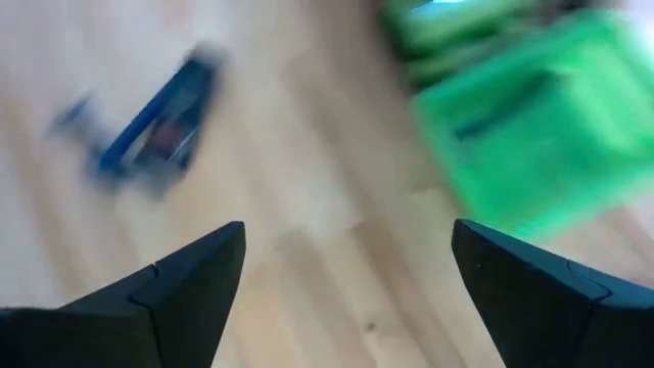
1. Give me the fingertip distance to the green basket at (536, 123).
0.244 m
